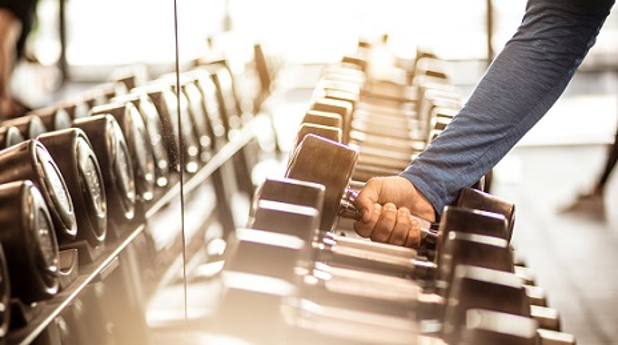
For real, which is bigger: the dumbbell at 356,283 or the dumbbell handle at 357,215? bigger is the dumbbell
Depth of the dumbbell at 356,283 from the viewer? The depth is 140 cm.
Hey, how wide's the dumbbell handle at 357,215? Approximately 3 cm.
